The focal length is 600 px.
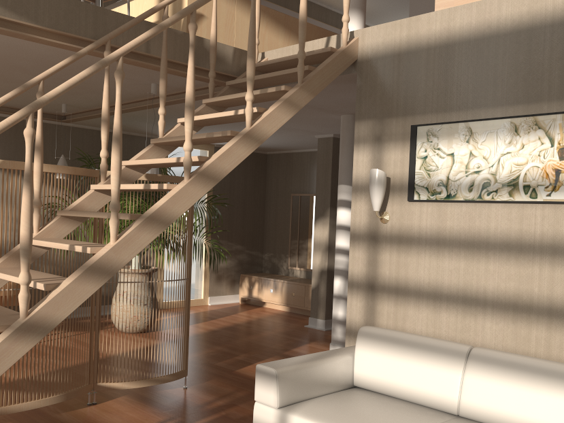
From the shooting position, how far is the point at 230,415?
13.4 feet

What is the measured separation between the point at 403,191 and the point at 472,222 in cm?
54

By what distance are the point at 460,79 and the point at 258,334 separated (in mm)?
4207

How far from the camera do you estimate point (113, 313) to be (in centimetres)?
669

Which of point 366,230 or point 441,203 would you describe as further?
point 366,230

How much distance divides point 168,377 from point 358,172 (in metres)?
2.07

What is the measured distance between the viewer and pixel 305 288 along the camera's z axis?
8.31m

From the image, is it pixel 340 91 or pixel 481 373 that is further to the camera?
pixel 340 91

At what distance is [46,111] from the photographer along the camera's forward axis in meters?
7.12

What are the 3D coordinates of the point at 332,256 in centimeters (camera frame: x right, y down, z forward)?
(62, 56, 743)

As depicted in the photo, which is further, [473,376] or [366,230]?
[366,230]

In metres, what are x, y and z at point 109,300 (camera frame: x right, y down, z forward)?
(-2.25, 1.17, 7.94)

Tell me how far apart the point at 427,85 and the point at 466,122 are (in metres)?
0.39

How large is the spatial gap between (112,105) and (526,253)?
4657 mm

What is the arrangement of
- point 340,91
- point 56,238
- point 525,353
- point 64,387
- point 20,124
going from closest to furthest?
1. point 525,353
2. point 56,238
3. point 64,387
4. point 340,91
5. point 20,124

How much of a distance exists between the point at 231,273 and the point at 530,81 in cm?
661

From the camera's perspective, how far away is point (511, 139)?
3.38m

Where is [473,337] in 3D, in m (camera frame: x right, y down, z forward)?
(1.13, 0.75, 3.52)

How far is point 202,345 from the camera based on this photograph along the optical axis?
20.6 feet

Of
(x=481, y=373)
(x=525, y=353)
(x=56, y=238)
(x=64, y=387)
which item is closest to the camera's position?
(x=481, y=373)

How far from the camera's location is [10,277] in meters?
3.12

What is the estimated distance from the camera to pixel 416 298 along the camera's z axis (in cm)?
381

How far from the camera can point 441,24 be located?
376 centimetres
